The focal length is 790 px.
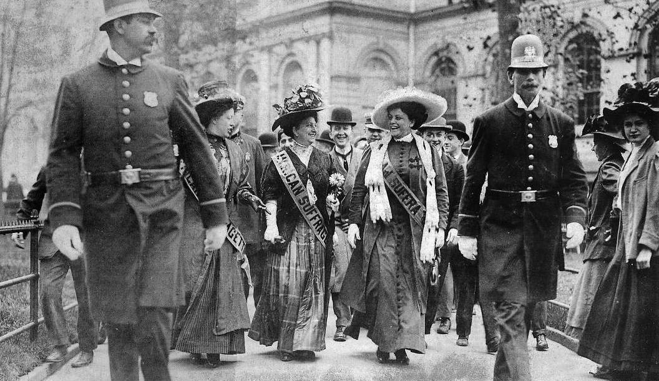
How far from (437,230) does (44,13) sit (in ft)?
13.3

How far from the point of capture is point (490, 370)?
22.2 feet

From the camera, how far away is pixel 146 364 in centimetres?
423

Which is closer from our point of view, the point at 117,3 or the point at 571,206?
the point at 117,3

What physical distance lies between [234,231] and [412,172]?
1706mm

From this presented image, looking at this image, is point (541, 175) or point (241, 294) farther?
point (241, 294)

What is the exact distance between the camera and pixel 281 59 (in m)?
18.0

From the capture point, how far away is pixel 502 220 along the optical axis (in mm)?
5715

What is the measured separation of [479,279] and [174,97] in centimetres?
270

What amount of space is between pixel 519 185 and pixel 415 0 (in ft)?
72.7

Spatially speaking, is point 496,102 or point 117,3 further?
point 496,102

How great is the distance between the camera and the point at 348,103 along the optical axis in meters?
24.6

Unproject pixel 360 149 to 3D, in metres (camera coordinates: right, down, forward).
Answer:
(0.45, -0.59, 11.35)

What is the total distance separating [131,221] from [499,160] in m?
2.81

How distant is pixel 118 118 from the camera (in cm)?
423

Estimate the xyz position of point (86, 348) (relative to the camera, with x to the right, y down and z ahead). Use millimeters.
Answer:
(-2074, 1345, 6715)

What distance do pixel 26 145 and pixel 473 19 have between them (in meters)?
19.2

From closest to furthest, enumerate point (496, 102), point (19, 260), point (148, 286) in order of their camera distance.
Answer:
point (148, 286) < point (19, 260) < point (496, 102)

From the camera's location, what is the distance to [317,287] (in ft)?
24.1

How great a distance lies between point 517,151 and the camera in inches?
225

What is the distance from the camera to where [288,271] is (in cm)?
732

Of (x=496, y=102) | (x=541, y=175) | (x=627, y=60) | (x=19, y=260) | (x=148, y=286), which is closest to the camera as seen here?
(x=148, y=286)

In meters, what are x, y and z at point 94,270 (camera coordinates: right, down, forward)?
(-1.26, 0.43, 4.23)
